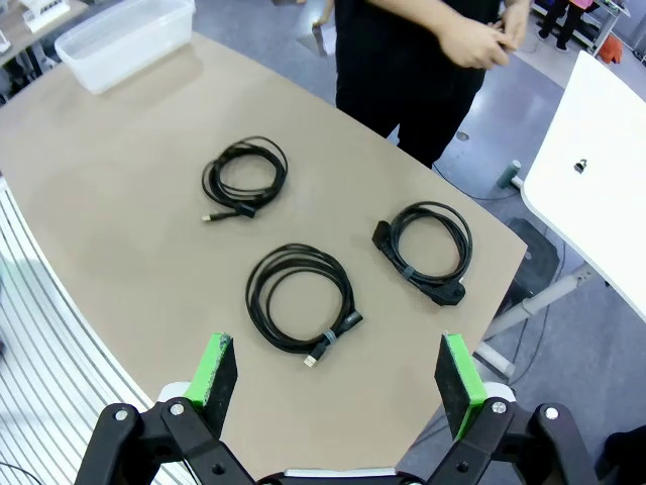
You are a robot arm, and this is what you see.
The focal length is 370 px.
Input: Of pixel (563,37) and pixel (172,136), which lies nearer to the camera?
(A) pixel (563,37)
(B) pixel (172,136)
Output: (B)
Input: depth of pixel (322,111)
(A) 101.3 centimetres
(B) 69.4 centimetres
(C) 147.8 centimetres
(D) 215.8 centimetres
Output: (B)
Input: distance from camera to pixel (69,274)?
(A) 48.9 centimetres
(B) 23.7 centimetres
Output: (A)
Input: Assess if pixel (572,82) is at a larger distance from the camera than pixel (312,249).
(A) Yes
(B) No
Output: (A)
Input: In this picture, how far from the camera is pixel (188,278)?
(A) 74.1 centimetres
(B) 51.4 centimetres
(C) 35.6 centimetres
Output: (B)
